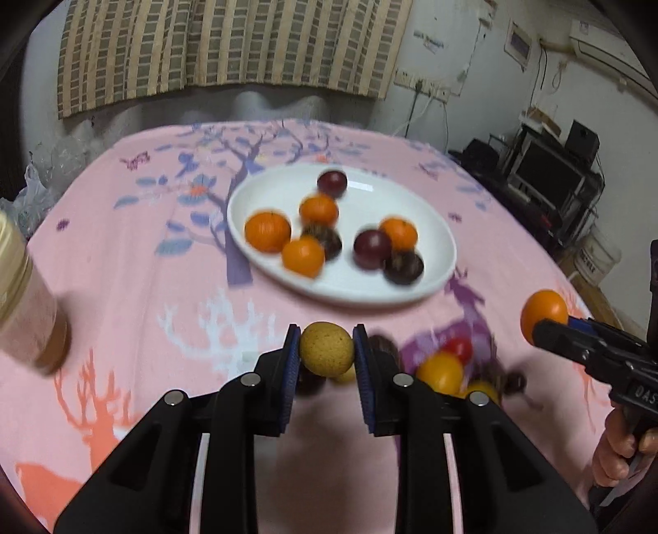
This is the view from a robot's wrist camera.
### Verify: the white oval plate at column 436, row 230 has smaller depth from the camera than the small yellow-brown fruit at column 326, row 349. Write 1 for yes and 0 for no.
0

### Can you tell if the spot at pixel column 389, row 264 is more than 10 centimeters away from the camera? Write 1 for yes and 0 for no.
1

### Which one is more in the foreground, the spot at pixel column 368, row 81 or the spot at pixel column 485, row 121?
the spot at pixel column 368, row 81

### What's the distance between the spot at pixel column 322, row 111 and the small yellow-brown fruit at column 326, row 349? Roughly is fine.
111 centimeters

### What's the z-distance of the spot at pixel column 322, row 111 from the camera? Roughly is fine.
95 centimeters

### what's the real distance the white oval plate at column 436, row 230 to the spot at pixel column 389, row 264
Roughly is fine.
11 centimeters

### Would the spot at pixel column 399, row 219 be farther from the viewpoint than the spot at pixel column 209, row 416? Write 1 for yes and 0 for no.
1

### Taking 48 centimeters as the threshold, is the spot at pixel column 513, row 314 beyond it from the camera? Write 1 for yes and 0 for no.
0

